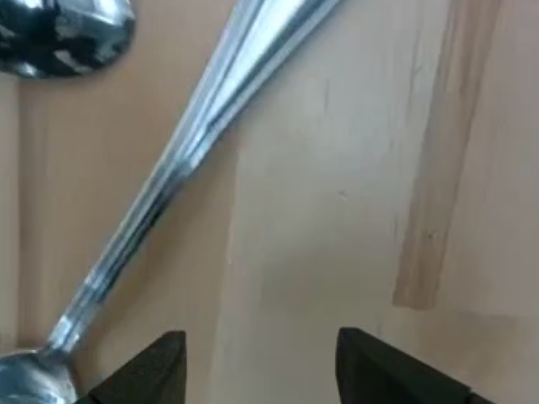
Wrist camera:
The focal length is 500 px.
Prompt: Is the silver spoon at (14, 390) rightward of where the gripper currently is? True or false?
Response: False

